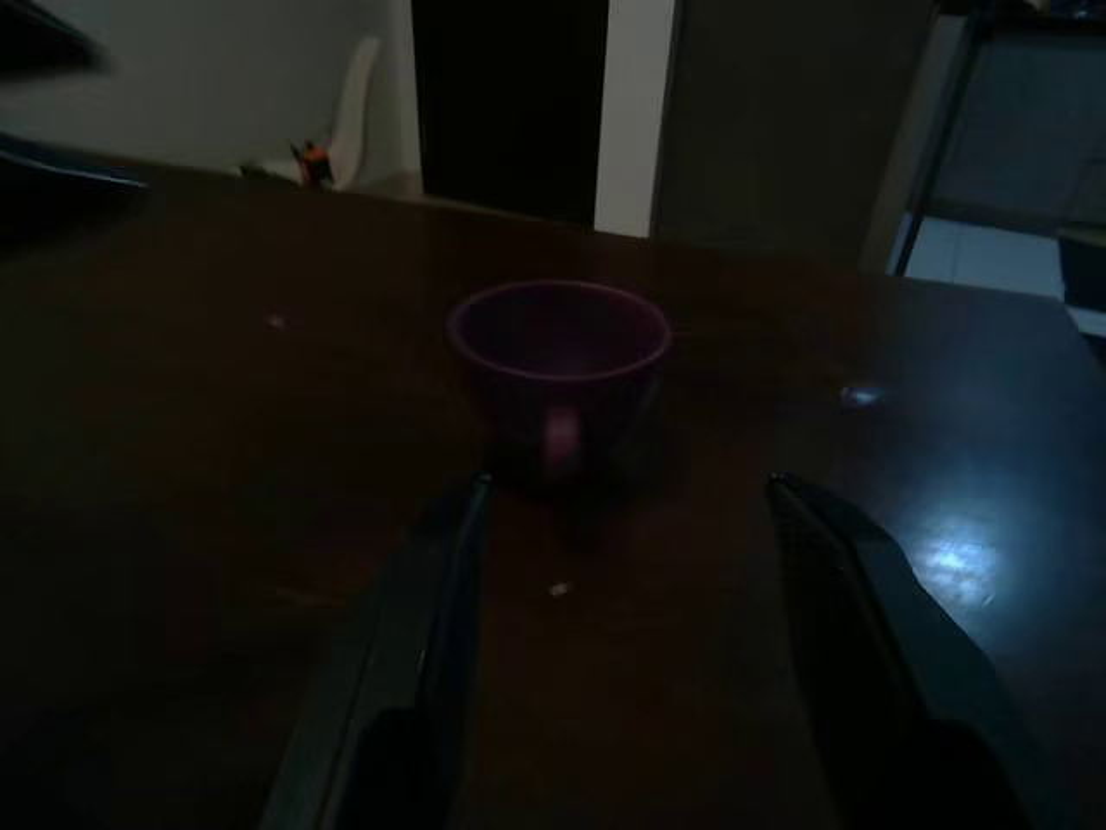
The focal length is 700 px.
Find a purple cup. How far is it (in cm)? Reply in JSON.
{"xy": [562, 355], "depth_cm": 32.4}
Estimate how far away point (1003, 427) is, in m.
0.334
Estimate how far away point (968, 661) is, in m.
0.069
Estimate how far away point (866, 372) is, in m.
0.376
